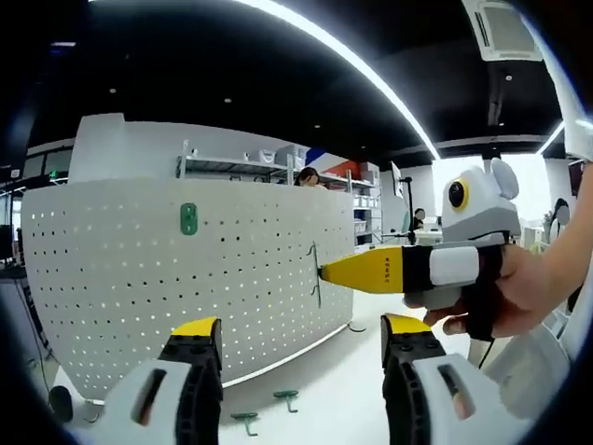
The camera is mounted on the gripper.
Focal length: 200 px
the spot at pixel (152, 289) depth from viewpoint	0.21 m.
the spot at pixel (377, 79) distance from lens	1.68 m.
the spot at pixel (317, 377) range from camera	0.30 m.
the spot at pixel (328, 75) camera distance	1.98 m.
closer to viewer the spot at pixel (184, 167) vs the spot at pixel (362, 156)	The spot at pixel (184, 167).
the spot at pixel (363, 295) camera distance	0.71 m.
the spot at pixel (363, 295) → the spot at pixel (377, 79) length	2.25 m.
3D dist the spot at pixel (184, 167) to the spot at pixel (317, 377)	2.18 m.
